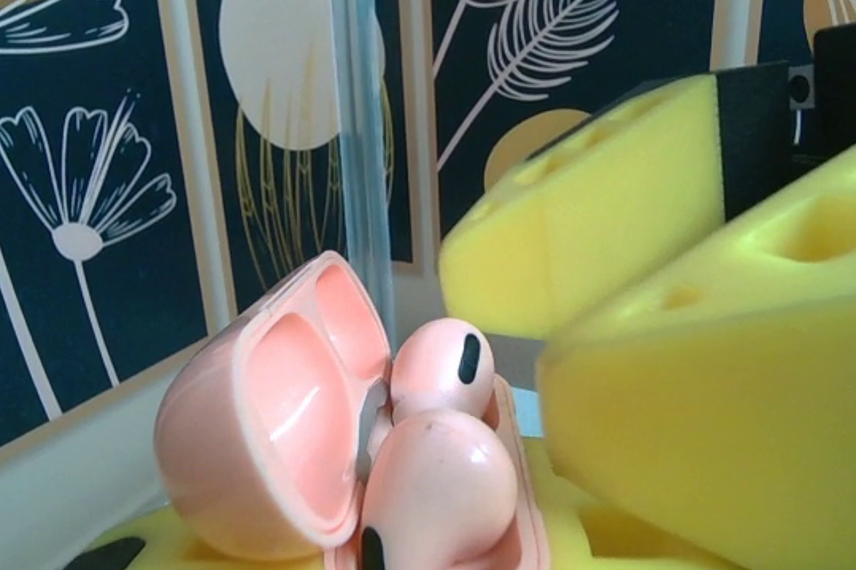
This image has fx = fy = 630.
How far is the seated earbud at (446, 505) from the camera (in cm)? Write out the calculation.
Physical size: about 1.5 cm
Edge pixels: (363, 494), (513, 515)
Apparent size = sqrt((513 - 363)^2 + (515 - 494)^2) = 151 px
Distance = focal length * physical size / apparent size = 630 * 1.5 / 151 = 6.3 cm
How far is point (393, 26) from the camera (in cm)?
76.5
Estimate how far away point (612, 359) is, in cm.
5.6
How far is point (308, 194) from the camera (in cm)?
75.8
